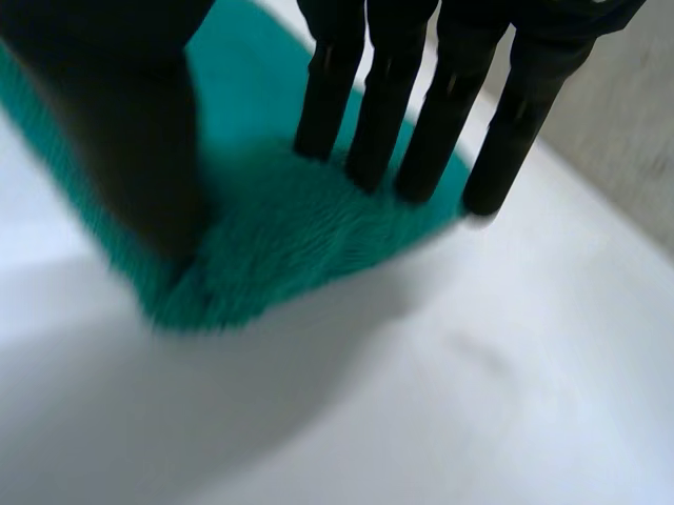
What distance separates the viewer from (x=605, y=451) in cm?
20.0

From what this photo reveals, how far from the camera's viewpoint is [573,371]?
0.745 ft

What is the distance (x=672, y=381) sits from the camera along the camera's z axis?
0.911 feet

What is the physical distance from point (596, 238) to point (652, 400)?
204 mm

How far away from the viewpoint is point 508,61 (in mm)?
623

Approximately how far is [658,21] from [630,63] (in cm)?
4.9

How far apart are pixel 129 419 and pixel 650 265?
52.4 centimetres

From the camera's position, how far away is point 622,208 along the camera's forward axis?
0.565 meters

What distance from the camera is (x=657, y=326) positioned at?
0.331 metres

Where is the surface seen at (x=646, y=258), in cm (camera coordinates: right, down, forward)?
(35.6, 1.0, 46.8)

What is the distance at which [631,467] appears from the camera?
200 millimetres

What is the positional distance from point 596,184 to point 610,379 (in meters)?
0.435

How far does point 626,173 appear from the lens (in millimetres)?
556

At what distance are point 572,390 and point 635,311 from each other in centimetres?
16.0

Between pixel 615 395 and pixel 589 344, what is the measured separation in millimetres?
32

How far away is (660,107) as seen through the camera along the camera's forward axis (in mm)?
519

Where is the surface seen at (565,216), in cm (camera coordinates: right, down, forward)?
(22.6, -3.2, 40.2)

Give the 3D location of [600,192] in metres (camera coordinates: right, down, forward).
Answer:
(0.376, -0.080, 0.579)
